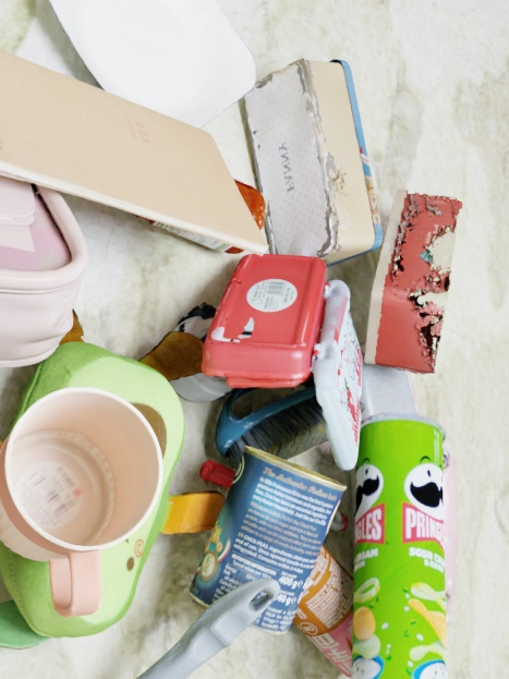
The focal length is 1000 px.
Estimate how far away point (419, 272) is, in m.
0.82
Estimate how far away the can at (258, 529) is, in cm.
69.1
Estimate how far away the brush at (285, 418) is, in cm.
79.8
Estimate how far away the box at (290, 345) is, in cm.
75.0
